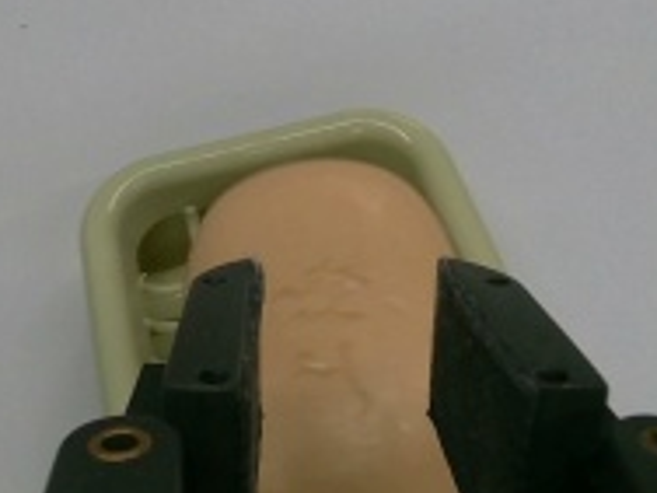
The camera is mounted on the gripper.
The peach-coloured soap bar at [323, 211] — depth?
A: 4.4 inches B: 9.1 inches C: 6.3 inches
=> C
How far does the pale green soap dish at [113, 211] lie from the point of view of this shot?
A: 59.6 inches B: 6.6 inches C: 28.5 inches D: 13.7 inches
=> B
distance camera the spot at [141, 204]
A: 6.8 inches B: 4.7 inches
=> A
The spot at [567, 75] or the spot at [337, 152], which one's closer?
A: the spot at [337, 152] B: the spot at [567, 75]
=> A
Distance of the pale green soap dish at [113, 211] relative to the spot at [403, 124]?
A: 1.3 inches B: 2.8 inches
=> B
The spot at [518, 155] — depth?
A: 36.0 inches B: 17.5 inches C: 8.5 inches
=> C
